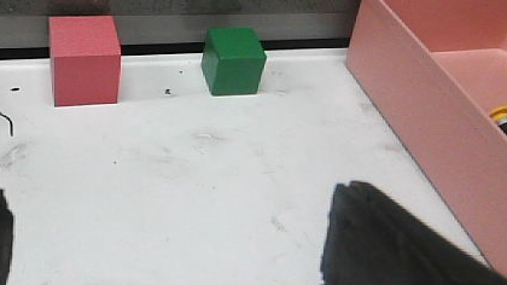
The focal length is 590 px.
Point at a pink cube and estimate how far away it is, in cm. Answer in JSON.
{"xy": [85, 42], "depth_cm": 53.1}
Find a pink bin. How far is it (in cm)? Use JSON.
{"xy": [447, 48], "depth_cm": 69.6}
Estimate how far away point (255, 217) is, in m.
0.48
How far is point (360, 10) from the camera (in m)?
0.61
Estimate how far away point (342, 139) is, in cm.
56.8
